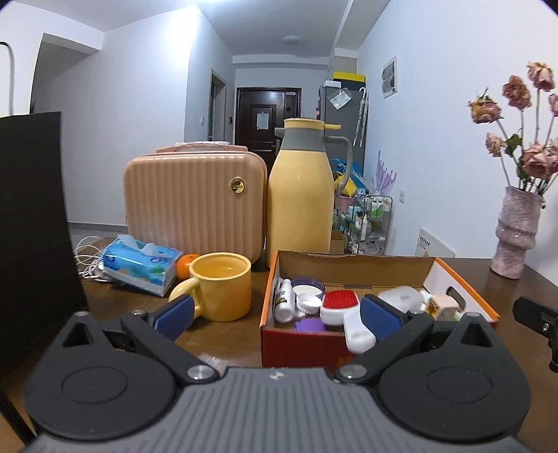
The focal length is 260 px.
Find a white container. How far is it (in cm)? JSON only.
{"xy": [401, 296], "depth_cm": 30.1}
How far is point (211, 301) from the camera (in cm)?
35.9
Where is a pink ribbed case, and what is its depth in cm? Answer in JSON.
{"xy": [194, 202], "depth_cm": 48.7}
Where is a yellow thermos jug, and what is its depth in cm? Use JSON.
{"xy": [300, 195], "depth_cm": 48.6}
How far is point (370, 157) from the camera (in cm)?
264.9
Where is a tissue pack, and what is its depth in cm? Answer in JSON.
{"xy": [140, 263], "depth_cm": 40.3}
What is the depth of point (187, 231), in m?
0.505
